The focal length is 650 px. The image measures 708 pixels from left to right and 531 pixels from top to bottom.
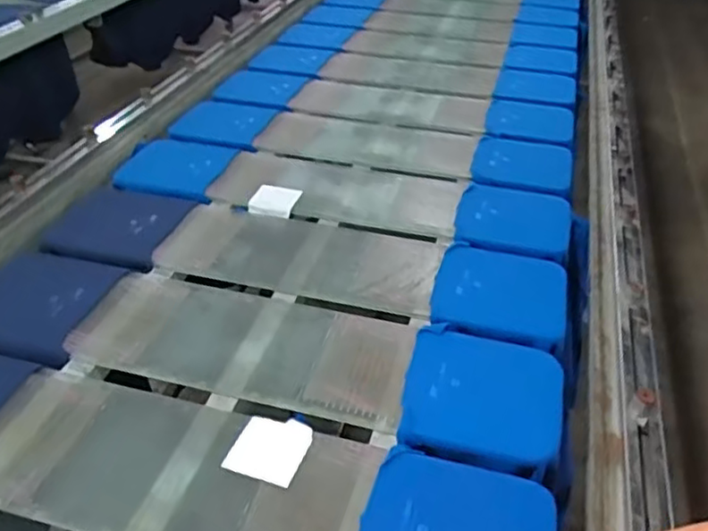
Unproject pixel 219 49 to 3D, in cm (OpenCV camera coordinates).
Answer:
(-39.1, -62.7, 189.3)

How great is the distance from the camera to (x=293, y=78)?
5.972 ft

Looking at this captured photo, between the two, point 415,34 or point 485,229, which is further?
point 415,34

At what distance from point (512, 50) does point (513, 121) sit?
52.5 cm

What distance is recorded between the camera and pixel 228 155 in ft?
4.585

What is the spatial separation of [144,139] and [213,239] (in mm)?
445

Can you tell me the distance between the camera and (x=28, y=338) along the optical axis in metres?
0.951

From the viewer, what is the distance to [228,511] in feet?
2.423

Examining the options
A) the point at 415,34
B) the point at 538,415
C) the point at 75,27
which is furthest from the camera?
the point at 75,27

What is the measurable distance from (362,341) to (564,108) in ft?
3.373

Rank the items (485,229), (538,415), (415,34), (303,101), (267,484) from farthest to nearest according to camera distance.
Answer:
(415,34) > (303,101) > (485,229) > (538,415) > (267,484)

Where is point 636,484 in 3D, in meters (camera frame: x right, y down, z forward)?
(0.321, 0.249, 0.741)

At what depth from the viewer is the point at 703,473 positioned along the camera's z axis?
1812 millimetres

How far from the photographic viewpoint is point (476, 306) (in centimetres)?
103.3

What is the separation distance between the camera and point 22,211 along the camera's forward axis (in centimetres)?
121.5

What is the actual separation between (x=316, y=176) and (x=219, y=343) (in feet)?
1.738

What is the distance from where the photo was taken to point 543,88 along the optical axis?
5.945 feet

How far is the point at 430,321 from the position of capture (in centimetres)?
99.9

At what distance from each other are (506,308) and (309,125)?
0.763 meters

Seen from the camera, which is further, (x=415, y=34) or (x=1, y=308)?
(x=415, y=34)

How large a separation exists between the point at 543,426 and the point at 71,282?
756mm

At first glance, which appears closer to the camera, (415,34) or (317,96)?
(317,96)

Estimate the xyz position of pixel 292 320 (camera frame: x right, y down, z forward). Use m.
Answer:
(-0.093, 0.083, 0.988)
